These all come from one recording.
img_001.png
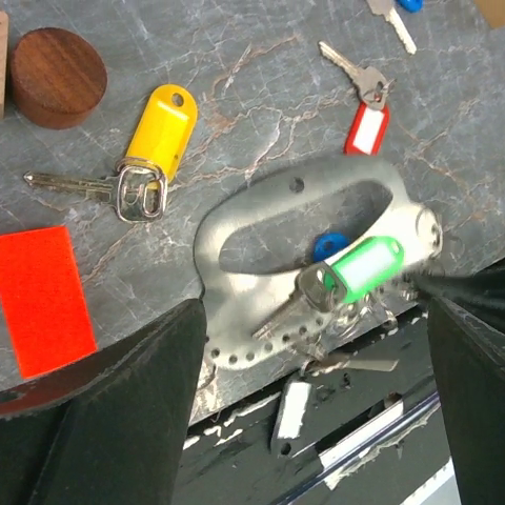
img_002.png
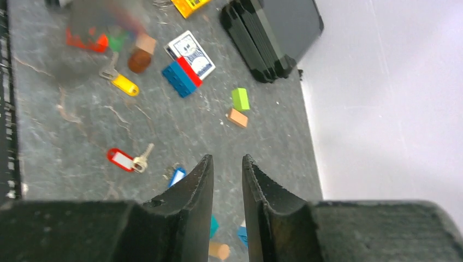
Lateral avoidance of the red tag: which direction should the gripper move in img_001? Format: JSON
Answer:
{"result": "left"}
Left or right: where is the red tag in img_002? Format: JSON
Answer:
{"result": "left"}
